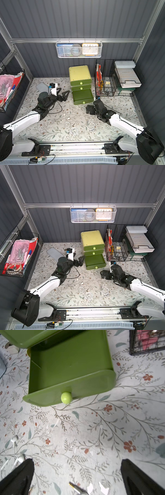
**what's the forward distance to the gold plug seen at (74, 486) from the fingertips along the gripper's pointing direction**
39 mm

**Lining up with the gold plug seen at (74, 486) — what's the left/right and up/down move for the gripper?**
left: 8 mm, down: 118 mm

